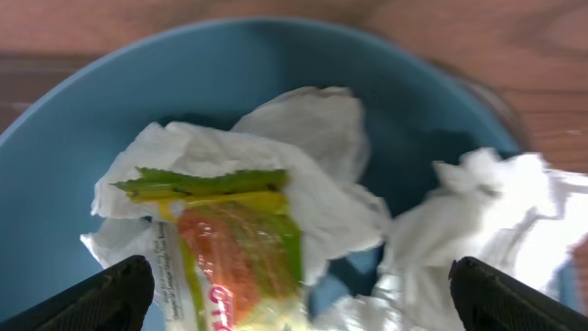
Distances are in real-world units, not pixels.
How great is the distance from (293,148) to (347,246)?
0.040m

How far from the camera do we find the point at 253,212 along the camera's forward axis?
0.350 ft

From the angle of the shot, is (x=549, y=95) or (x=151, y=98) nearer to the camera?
(x=151, y=98)

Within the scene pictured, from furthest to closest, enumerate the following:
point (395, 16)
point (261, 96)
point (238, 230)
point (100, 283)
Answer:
point (395, 16), point (261, 96), point (238, 230), point (100, 283)

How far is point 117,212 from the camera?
0.105 metres

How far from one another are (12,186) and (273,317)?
0.090 meters

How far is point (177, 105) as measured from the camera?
0.395 feet

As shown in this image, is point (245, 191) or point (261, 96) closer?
point (245, 191)

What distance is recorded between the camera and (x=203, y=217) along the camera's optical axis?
0.344ft

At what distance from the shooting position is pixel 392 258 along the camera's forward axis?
4.84 inches

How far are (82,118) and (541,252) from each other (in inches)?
6.17

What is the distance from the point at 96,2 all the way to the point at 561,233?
0.716 feet

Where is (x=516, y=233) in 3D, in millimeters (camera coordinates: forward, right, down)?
(106, 76, 23)

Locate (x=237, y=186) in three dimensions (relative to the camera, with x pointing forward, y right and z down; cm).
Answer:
(11.0, -1.9, 0.7)

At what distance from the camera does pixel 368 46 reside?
111 millimetres

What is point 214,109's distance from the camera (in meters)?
0.128

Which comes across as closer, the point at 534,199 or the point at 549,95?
the point at 534,199

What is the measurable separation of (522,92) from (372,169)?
10.3cm

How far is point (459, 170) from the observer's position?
0.372ft

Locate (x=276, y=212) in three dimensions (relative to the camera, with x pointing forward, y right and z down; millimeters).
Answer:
(109, -6, 16)

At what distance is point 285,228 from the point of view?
0.355 feet

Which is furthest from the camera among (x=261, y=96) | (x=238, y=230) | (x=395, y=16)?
(x=395, y=16)

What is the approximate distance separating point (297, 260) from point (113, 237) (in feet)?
0.208
